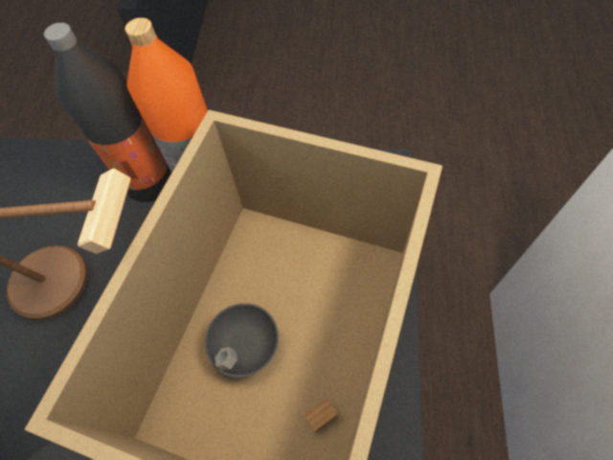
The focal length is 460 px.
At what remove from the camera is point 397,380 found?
0.64m

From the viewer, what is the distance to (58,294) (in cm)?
70.4

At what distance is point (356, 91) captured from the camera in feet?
6.04

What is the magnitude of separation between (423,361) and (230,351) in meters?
0.87

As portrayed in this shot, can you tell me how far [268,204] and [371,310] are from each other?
229 millimetres

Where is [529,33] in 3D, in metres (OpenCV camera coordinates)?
(0.937, -0.828, 1.948)

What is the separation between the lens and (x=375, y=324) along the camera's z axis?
0.67 m

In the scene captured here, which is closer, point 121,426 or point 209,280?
point 121,426

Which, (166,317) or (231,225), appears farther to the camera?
(231,225)

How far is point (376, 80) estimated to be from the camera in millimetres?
1863

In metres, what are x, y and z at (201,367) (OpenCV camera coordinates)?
(-0.148, 0.195, 0.656)

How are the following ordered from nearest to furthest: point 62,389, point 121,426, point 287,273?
1. point 62,389
2. point 121,426
3. point 287,273

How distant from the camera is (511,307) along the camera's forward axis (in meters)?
1.23

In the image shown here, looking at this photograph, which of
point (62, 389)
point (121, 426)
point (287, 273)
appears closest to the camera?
point (62, 389)

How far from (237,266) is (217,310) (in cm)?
7.4

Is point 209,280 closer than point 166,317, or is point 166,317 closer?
point 166,317

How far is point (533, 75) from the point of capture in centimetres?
183.5

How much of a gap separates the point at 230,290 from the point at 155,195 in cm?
22.1

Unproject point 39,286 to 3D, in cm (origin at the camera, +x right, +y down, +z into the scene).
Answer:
(-41.0, 8.6, 71.2)

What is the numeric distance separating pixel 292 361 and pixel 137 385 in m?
0.21

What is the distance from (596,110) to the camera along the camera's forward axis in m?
1.74

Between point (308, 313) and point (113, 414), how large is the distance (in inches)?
11.23

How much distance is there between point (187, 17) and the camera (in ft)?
6.20
